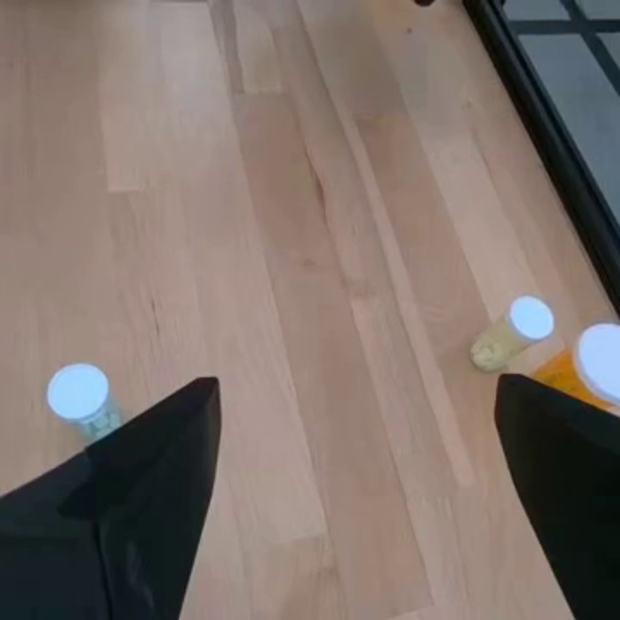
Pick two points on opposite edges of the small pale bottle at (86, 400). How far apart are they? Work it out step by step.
True size: about 2.4 cm
Endpoints: (55, 412), (108, 393)
Apparent size = sqrt((108 - 55)^2 + (412 - 393)^2) = 56 px
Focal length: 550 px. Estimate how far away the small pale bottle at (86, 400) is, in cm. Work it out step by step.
Distance = focal length * true size / apparent size = 550 * 2.4 / 56 = 23.6 cm
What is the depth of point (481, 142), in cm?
45.3
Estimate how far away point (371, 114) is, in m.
0.445
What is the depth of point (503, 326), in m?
0.323
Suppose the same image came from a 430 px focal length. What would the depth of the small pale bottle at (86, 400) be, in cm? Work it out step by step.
Distance = focal length * true size / apparent size = 430 * 2.4 / 56 = 18.4 cm
